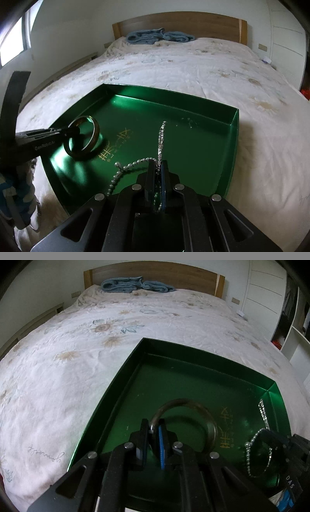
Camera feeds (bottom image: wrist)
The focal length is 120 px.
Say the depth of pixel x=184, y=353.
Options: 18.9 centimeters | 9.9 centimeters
18.9 centimeters
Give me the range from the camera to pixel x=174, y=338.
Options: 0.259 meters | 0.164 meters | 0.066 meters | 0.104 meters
0.259 meters
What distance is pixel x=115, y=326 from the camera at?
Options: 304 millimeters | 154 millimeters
304 millimeters
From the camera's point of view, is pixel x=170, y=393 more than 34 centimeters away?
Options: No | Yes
No
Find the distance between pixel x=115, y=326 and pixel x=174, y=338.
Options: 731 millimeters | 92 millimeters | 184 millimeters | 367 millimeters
184 millimeters
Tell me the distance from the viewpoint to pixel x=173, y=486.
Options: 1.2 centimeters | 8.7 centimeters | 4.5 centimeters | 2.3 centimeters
8.7 centimeters
